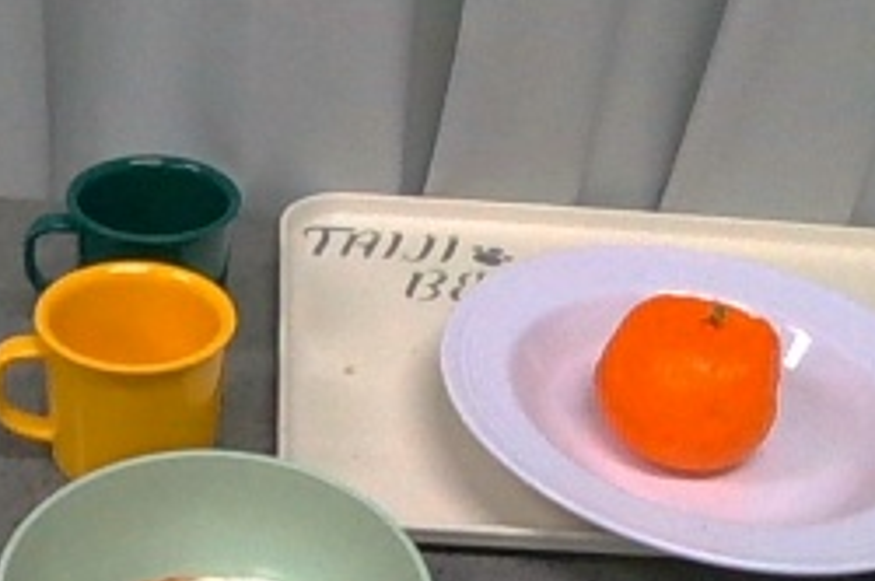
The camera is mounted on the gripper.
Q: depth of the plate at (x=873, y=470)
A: about 57.9 centimeters
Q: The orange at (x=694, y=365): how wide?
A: about 7.1 centimeters
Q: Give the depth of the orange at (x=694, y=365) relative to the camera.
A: about 54.5 centimeters
